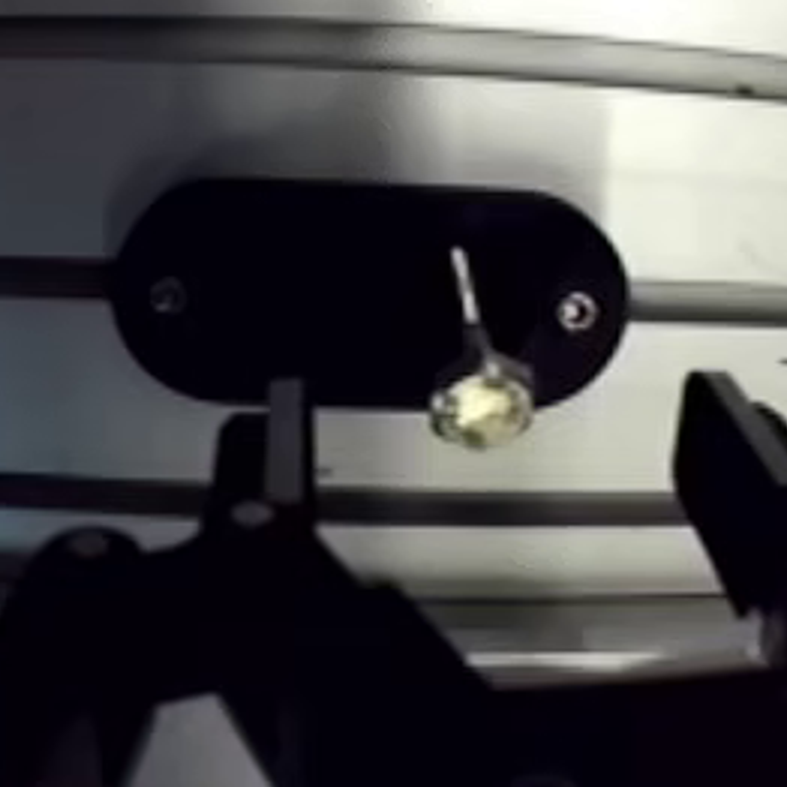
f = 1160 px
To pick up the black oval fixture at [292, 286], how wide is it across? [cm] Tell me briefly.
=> The width across the black oval fixture at [292, 286] works out to 4.4 cm.
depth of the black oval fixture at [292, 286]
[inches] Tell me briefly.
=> The estimated depth of the black oval fixture at [292, 286] from the camera is 8.9 in.
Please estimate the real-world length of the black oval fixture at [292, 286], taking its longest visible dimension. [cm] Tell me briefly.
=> Along its longest axis, the black oval fixture at [292, 286] measures 10.5 cm.
